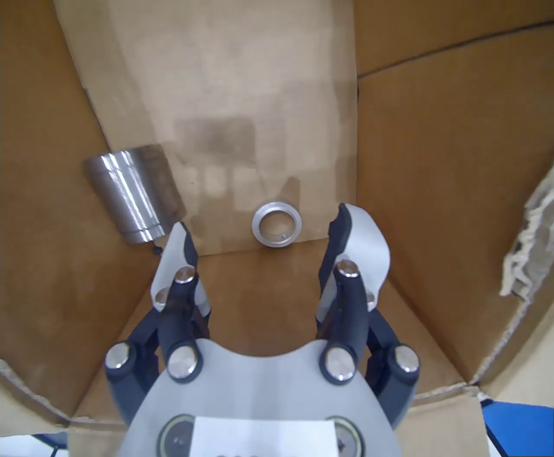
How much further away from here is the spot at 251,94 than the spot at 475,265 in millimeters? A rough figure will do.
79 mm
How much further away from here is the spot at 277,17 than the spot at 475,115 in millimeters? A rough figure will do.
67 mm
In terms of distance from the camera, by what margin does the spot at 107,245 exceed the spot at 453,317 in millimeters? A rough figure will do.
62 mm
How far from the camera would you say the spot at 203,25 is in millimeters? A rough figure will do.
141 mm
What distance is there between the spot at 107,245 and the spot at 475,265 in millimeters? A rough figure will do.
233 mm
